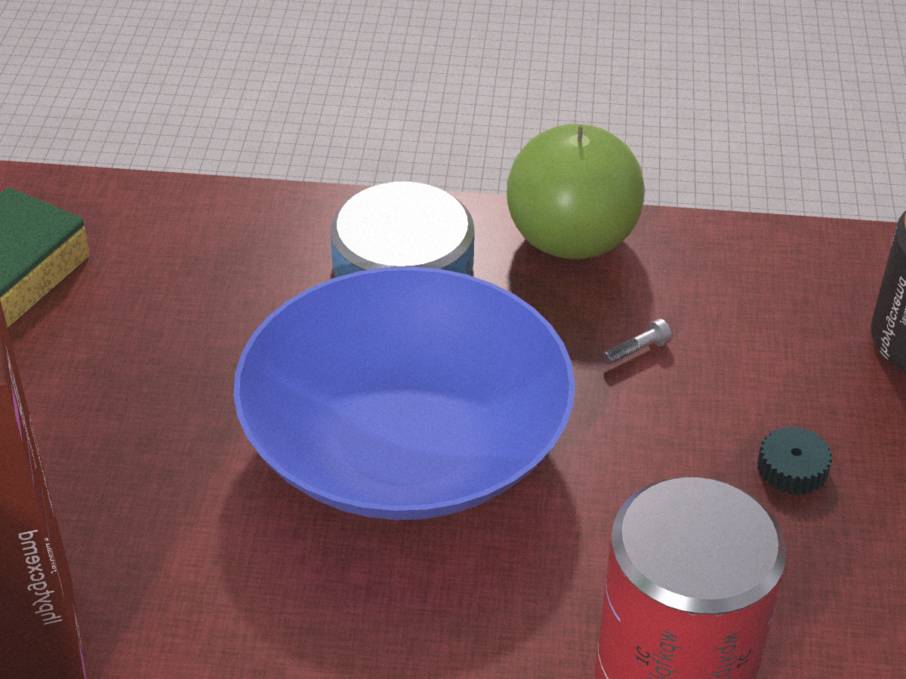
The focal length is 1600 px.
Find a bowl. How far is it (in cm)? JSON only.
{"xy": [404, 391], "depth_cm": 88.4}
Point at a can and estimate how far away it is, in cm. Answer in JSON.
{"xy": [689, 583], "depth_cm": 65.9}
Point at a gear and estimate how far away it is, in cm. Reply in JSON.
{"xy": [794, 460], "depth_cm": 83.7}
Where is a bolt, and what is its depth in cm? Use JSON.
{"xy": [653, 335], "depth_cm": 90.8}
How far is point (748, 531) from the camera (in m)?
0.68
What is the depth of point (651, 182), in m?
2.43
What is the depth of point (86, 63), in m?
2.65
